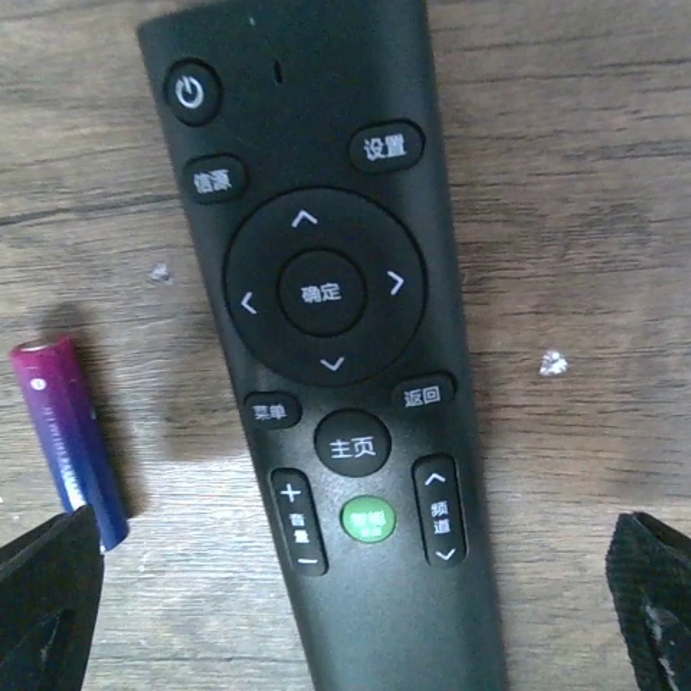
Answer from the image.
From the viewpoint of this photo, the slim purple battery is 9.9 cm away.
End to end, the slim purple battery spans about 3.8 cm.
